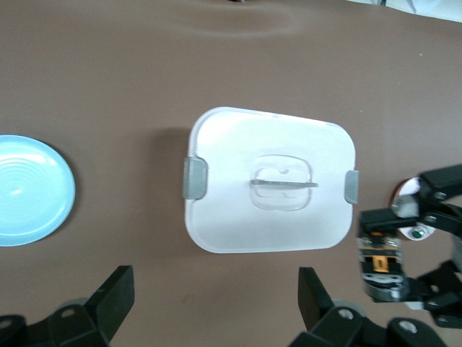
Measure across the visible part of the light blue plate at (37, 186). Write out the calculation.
Real size ≈ 16.9 cm
Edges: (37, 141), (37, 240)
Size in pixels = 240 - 141 = 99 px
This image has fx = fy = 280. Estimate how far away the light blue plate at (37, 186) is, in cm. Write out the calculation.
Distance = focal length * real size / size in pixels = 280 * 16.9 / 99 = 47.8 cm
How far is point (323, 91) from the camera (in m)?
0.699
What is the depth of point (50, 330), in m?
0.097
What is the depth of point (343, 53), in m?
0.721
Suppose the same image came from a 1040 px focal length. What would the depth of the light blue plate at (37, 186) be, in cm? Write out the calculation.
Distance = focal length * real size / size in pixels = 1040 * 16.9 / 99 = 177.5 cm
